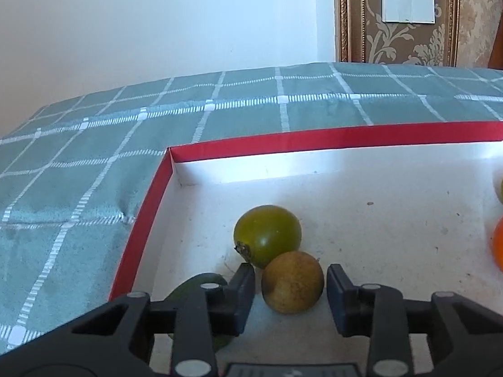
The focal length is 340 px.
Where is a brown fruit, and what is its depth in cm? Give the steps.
Position in the image: (292, 282)
Edge pixels: (292, 251), (292, 313)
Apparent span = 313 - 251 = 62 px
Actual span ≈ 2.8 cm
Depth = focal length * actual span / apparent span = 340 * 2.8 / 62 = 15.4 cm
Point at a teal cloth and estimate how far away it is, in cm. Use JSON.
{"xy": [36, 227], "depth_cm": 21.5}
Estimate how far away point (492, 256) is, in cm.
16.8
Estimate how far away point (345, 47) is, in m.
0.72
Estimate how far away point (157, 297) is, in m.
0.16
